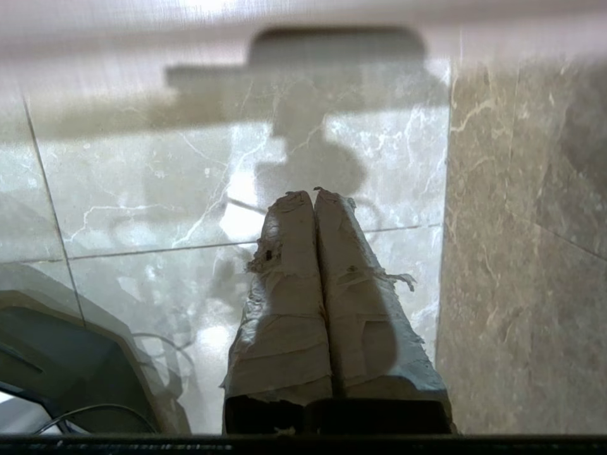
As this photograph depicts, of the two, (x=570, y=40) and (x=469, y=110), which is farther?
(x=469, y=110)

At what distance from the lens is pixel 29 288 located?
23.46 inches

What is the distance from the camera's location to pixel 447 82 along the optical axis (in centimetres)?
56.5

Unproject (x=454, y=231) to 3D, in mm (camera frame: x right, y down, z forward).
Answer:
(218, 6, 606)

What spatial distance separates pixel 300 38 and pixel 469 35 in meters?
0.208

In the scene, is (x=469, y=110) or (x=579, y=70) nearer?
(x=579, y=70)

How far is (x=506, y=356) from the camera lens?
1.681ft

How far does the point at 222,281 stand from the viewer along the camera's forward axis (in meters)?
0.632

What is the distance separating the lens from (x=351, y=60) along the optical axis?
21.44 inches

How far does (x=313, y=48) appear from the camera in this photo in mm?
534

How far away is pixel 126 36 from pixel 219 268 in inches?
13.46

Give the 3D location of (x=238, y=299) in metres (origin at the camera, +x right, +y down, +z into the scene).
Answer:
(-0.105, 0.114, 0.646)

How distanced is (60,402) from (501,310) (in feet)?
1.701

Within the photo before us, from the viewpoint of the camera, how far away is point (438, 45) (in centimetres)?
54.9

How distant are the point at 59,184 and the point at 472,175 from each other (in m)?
0.560

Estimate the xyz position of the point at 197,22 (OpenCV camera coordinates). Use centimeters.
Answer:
(-13.5, -26.0, 50.9)

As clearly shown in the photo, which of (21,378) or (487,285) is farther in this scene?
(487,285)

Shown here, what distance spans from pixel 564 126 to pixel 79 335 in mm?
633

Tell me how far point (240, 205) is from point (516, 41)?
1.261ft

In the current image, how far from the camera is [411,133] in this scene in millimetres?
584

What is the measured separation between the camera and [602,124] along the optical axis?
33.6 centimetres
